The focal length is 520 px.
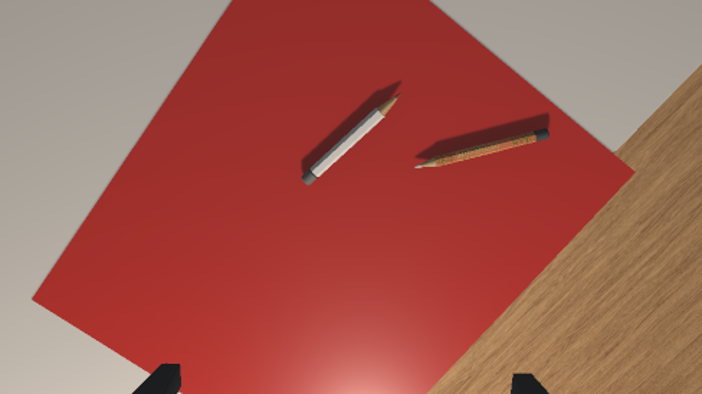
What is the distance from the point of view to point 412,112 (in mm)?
405

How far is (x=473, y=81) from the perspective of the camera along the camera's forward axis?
1.305 ft

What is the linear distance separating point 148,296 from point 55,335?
0.312 ft

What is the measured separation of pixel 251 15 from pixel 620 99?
0.289 meters

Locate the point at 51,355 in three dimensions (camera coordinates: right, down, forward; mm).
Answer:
(-268, 142, 473)

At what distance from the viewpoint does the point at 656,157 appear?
1.215m

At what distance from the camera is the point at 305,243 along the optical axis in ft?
1.439

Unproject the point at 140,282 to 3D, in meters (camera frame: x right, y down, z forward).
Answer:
(-0.180, 0.073, 0.450)

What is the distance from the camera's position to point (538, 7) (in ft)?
1.253

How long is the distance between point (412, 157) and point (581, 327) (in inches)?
44.75

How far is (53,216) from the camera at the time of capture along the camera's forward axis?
0.434 metres

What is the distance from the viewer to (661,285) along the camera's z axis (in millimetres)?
1311

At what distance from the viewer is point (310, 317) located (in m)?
0.459

